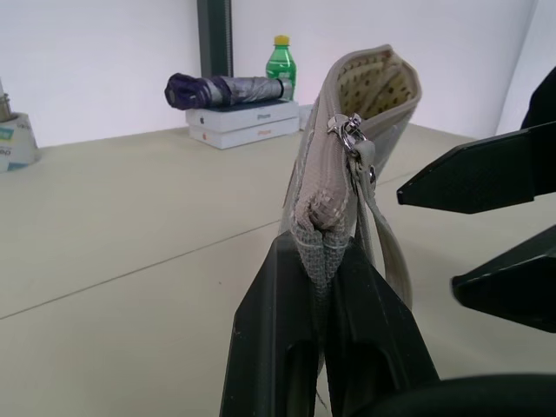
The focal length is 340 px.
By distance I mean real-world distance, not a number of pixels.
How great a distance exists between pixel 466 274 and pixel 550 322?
2.7 centimetres

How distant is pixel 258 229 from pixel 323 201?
248mm

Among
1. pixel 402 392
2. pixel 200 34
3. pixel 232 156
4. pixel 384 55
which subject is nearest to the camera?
pixel 402 392

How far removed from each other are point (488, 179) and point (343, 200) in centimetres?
10.3

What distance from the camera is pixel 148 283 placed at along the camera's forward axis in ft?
0.802

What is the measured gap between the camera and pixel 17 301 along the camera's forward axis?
0.226 metres

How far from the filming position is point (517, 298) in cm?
8.8

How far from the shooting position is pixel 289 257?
69mm

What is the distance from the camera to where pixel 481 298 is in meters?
0.087

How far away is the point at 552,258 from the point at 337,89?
8.0 cm

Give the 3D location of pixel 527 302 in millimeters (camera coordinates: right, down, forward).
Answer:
(65, 24, 88)

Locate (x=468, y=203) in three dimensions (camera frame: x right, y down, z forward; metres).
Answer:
(0.082, -0.003, 0.145)

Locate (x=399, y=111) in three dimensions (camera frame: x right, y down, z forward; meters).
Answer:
(0.043, -0.035, 0.120)

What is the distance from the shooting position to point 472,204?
0.145 m

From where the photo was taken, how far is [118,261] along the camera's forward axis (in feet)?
0.881

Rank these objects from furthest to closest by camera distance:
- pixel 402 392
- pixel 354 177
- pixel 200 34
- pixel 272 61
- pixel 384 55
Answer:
pixel 200 34 → pixel 272 61 → pixel 384 55 → pixel 354 177 → pixel 402 392

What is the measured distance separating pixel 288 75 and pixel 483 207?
0.574 meters

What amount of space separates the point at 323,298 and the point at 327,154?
35 millimetres

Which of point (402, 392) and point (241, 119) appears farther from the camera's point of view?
point (241, 119)

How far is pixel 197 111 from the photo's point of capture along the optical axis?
1.732 feet

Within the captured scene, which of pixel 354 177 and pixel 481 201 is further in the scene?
pixel 481 201

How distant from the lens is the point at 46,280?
24.5 cm

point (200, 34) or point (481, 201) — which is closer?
point (481, 201)
